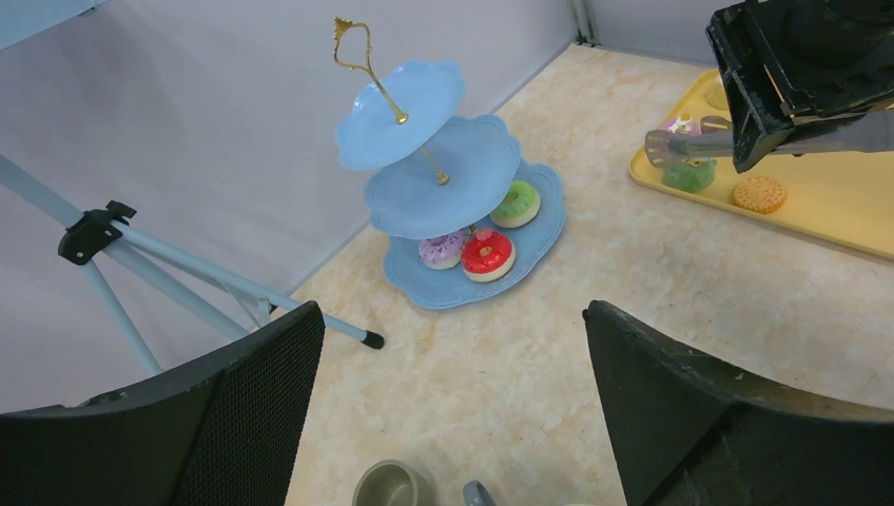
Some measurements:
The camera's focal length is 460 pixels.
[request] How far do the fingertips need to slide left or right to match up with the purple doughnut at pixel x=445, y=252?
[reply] Left 12 mm.
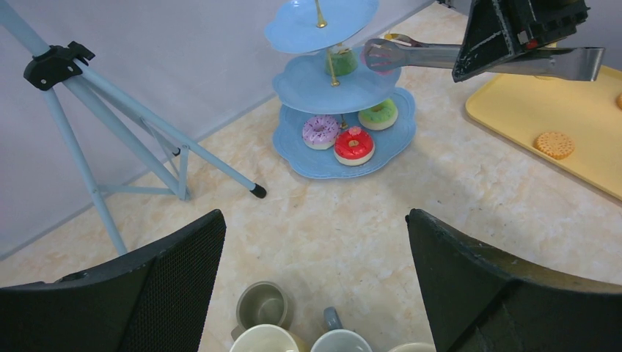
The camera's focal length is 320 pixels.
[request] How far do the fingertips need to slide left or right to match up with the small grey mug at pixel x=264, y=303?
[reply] Left 71 mm.
